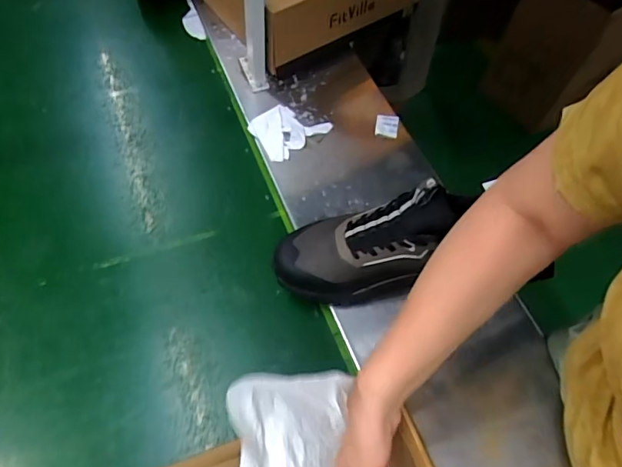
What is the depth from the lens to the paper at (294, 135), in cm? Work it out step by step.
Opposite edges: (270, 160), (329, 122)
Real size parallel to the image plane: about 11.4 cm
Size in the image = sqrt((329 - 270)^2 + (160 - 122)^2) = 70 px
Focal length: about 470 px
Depth = focal length * real size / size in the image = 470 * 11.4 / 70 = 76.5 cm
